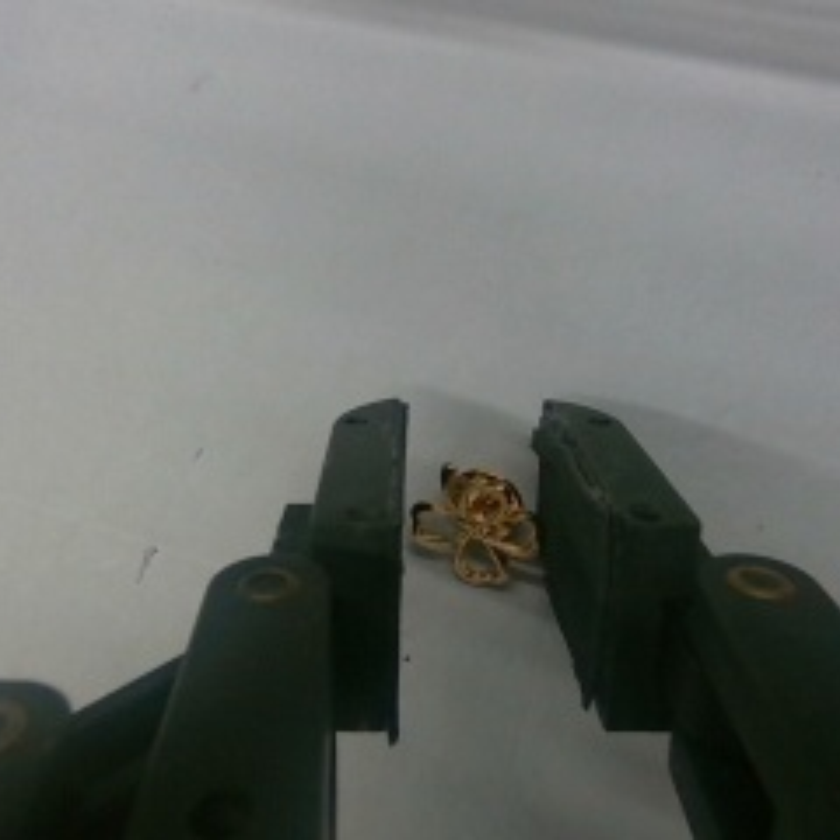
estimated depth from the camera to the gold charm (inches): 4.3
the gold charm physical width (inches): 0.7
